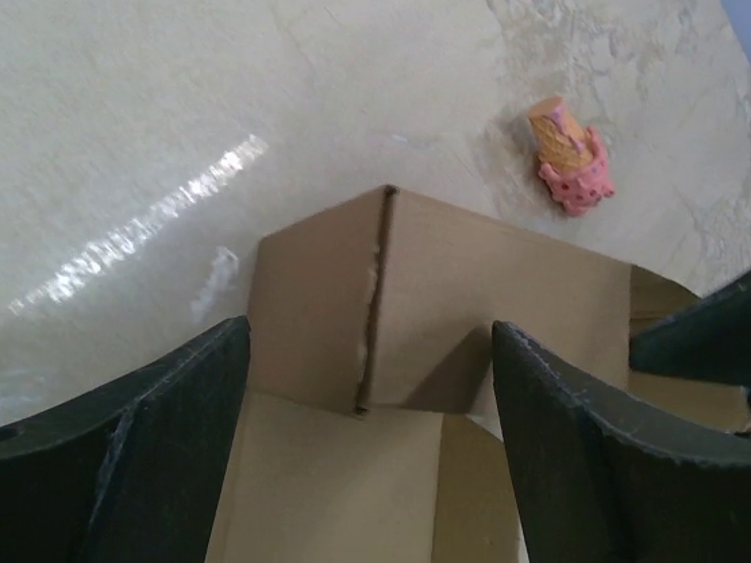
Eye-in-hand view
[request] Is the small pink ice-cream toy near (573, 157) within the 0.16 metres mark from the gripper's fingertips when measured in a straight line?
[reply] no
[request] Looking at the picture, would you say the small pink ice-cream toy is left or right of the box near (378, 293)?
[reply] right
[request] Looking at the frame, which way is the box near (378, 293) from the small pink ice-cream toy, up or down?
[reply] down
[request] If a person carried the box near (378, 293) to the small pink ice-cream toy, would they be moving it farther from the camera or closer to the camera?
[reply] farther
